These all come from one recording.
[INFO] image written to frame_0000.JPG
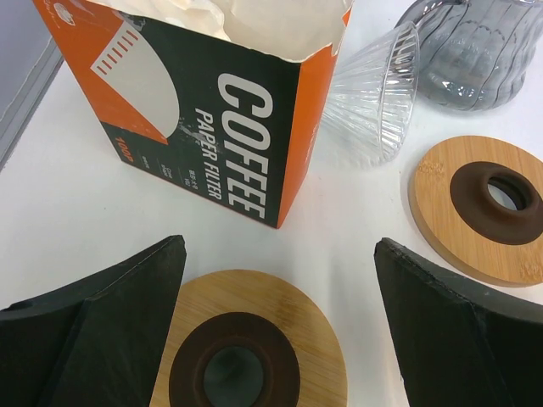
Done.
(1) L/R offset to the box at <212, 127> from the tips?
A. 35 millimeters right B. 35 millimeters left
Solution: B
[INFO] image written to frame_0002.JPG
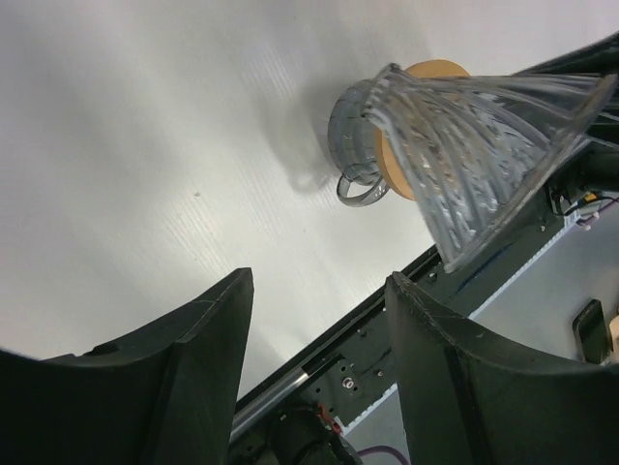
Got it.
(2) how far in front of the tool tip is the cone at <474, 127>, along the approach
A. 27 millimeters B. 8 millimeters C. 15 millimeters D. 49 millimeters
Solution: D
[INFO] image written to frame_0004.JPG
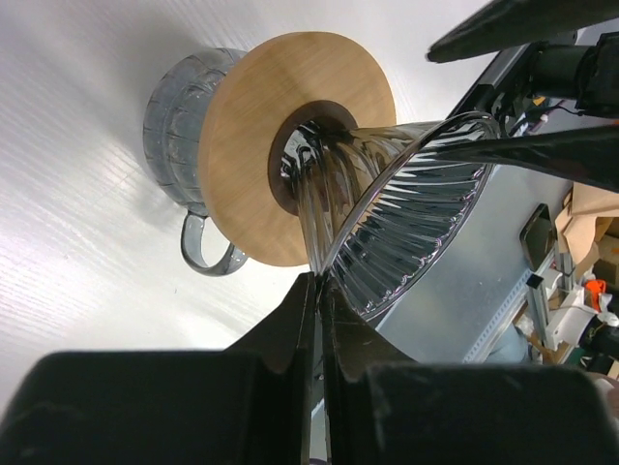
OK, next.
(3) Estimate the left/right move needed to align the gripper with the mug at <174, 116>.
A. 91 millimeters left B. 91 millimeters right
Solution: A
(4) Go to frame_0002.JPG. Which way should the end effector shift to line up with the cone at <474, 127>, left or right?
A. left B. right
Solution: B
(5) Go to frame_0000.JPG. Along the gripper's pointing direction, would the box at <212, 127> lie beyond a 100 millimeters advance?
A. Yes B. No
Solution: B
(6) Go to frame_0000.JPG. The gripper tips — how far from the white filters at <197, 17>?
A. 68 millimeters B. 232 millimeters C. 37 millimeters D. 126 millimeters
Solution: D
